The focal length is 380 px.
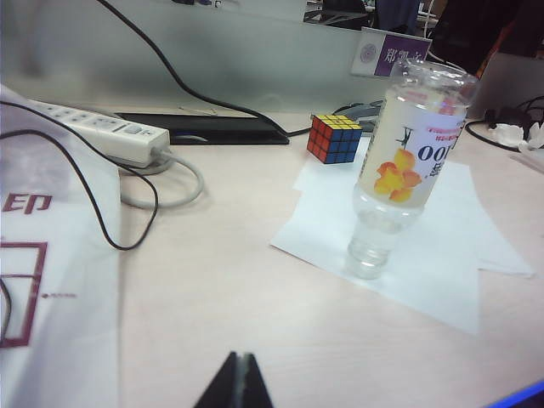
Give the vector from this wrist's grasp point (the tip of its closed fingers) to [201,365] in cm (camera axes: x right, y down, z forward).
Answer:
(-4.5, 7.4, 17.7)

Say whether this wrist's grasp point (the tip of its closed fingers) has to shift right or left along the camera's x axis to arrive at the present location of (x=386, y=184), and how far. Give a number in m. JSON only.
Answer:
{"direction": "right", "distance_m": 0.097}

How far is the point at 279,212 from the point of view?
453 millimetres

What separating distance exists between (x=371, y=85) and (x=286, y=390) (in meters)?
0.693

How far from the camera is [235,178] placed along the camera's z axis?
50.7cm

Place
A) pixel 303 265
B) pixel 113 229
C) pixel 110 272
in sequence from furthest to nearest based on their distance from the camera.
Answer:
pixel 303 265 > pixel 113 229 > pixel 110 272

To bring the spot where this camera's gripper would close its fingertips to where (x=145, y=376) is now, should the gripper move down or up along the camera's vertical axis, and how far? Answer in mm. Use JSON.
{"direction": "down", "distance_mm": 76}

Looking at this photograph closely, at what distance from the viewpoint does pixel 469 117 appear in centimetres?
100.5

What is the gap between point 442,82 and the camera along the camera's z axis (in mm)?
280

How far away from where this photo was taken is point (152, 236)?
1.239 feet

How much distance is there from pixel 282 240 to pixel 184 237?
102mm

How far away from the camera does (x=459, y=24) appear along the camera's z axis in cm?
105.9

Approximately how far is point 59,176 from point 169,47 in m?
0.343

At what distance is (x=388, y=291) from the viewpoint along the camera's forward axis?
371 millimetres

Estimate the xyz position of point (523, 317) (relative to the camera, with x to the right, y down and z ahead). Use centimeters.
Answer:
(23.7, 11.0, 37.7)

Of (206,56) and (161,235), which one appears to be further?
(206,56)

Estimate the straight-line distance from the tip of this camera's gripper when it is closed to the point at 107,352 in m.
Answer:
0.206

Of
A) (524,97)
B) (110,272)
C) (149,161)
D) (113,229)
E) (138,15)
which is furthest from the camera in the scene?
(524,97)

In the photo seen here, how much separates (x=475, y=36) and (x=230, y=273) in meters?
1.055

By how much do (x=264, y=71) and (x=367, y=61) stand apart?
215mm

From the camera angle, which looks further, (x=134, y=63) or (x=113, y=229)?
(x=134, y=63)

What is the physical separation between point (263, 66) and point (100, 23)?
275mm

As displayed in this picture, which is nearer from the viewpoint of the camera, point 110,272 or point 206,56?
point 110,272

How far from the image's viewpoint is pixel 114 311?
0.287m

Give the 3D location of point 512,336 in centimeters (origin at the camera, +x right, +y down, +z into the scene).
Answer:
(21.1, 11.9, 35.2)

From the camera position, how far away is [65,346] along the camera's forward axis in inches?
9.73

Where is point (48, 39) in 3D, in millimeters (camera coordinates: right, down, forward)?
(-330, -237, 553)
